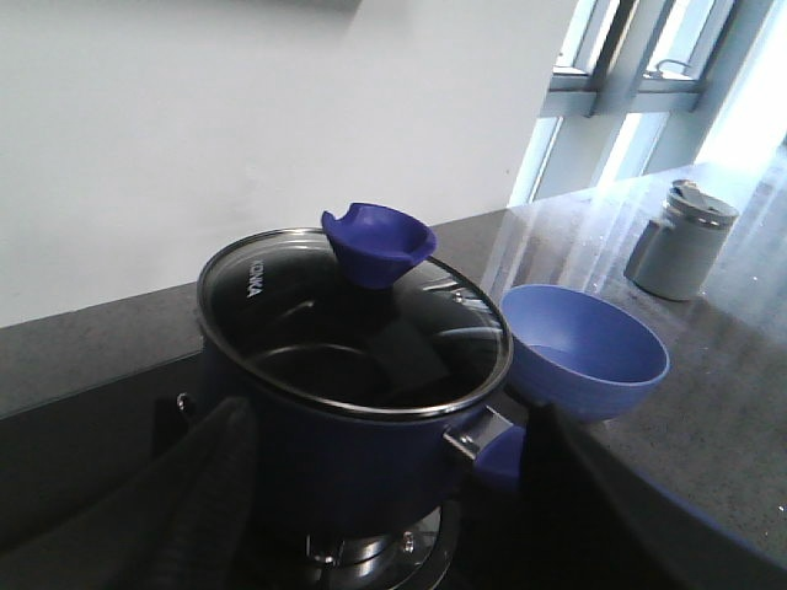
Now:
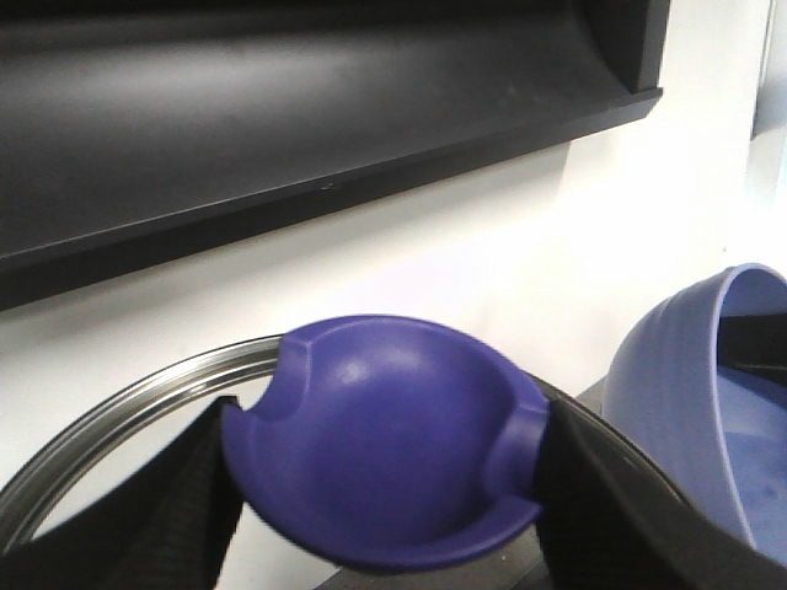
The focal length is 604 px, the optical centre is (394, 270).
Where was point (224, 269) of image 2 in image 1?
out of view
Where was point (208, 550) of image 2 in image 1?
on the gripper
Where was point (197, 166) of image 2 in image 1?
out of view
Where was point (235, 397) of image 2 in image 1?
moved
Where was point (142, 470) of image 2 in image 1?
on the gripper
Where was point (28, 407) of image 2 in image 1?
out of view
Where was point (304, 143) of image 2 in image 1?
out of view
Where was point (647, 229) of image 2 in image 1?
[430, 114]
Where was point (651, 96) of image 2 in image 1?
out of view
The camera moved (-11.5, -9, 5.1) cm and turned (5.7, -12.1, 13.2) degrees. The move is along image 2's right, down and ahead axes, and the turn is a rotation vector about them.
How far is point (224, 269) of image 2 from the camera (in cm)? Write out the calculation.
In image 1: out of view, so can't triangulate
Depth by eye ≈ 34.2 cm
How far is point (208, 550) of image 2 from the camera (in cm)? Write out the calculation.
In image 1: it moves with the camera, so can't triangulate
Depth by eye ≈ 9.3 cm
